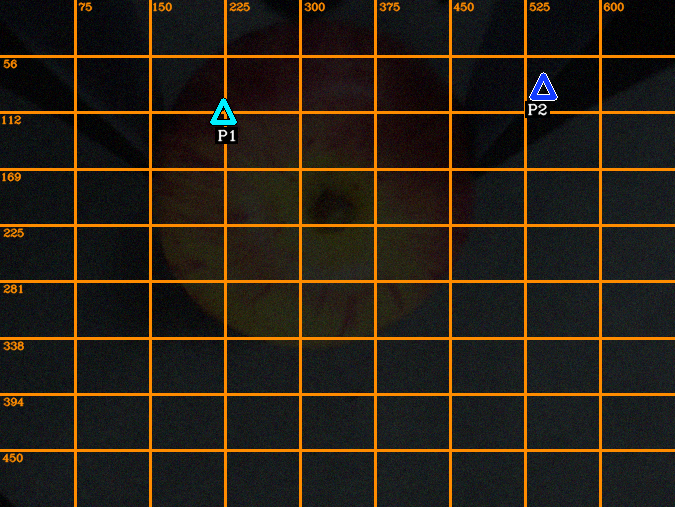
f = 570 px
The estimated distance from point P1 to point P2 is 0.054 metres.
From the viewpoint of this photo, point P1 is 0.102 metres away.
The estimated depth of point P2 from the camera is 0.091 metres.
